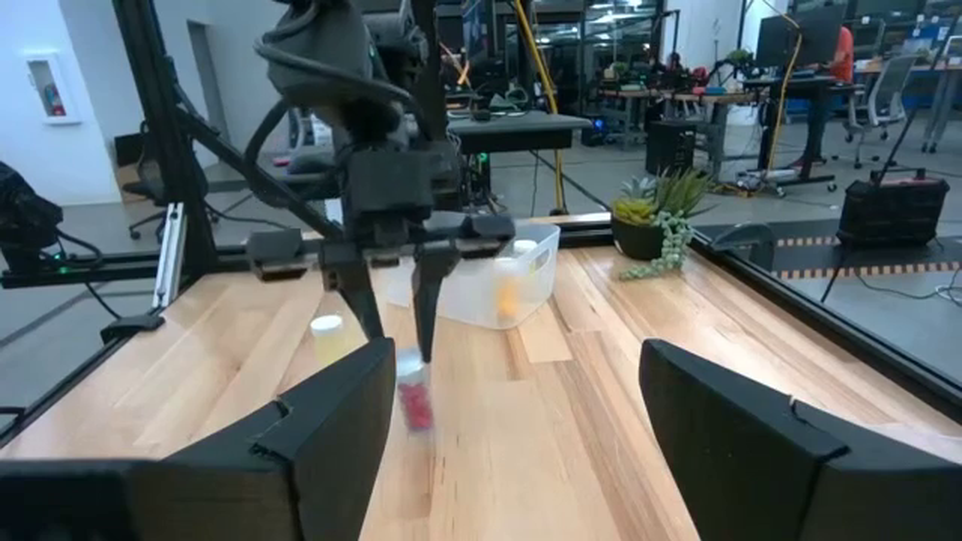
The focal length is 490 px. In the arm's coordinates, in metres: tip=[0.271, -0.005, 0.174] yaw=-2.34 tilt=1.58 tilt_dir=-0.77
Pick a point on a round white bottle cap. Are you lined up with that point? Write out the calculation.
Round white bottle cap: pixel (328, 323)
Where the gripper would land, going straight down: below the picture
Offset right in the picture ~ -0.142 m
Offset up in the picture ~ 0.285 m
Picture right, in the arm's axes = (cos(yaw), sin(yaw)) = (cos(-2.34), sin(-2.34)) = (-0.696, -0.718)
Picture up, in the arm's axes = (-sin(yaw), cos(yaw)) = (0.718, -0.696)
Move = offset right * picture right + offset up * picture up = -0.142 * (-0.696, -0.718) + 0.285 * (0.718, -0.696) = (0.303, -0.096) m
New position = tip + move = (0.271, -0.005) + (0.303, -0.096) = (0.574, -0.101) m
Distance to move = sqrt(0.303**2 + (-0.096)**2) = 0.318 m
Lined up (within 0.02 m)? 0.318 >= 0.02, so no
